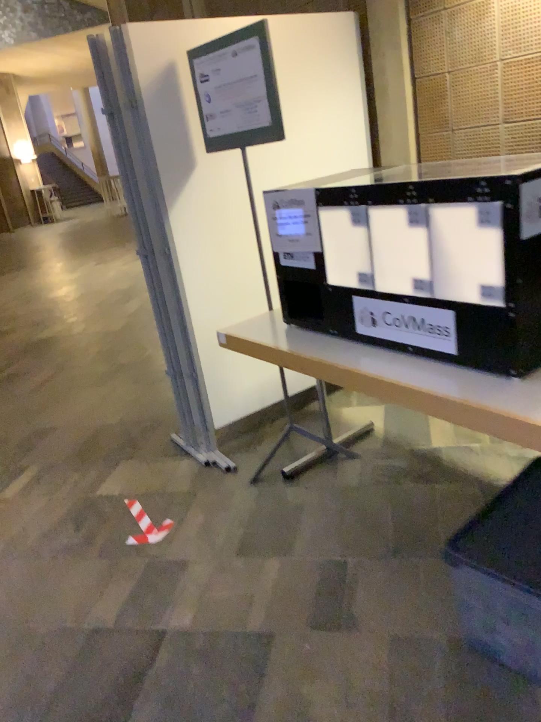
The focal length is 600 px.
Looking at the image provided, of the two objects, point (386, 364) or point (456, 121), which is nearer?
point (386, 364)

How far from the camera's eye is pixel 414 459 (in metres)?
2.68

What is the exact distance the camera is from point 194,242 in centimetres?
265

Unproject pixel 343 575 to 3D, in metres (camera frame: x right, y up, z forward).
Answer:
(0.26, -0.76, 2.05)

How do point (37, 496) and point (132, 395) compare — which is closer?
point (37, 496)

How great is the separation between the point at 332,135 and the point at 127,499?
2019mm

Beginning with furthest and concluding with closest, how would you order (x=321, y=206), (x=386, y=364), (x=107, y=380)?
1. (x=107, y=380)
2. (x=321, y=206)
3. (x=386, y=364)

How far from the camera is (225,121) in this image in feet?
7.57

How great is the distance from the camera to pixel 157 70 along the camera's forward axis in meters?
2.39

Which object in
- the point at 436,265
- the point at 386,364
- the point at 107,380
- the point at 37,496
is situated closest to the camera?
the point at 436,265

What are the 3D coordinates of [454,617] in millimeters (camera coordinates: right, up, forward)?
(556, -796, 1797)

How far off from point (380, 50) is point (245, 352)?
1.71 metres

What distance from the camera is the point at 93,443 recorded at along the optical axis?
343cm

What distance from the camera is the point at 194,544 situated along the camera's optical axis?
7.75 ft

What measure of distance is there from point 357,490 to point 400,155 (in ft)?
5.64

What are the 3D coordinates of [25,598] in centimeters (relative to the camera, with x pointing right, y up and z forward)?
(-91, -91, 222)

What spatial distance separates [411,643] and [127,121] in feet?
7.18

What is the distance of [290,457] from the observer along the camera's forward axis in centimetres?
289

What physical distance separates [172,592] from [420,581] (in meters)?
0.86

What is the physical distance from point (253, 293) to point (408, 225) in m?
1.35

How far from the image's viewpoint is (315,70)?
284 centimetres

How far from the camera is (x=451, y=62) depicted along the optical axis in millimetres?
2654

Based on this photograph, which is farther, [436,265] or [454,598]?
[454,598]
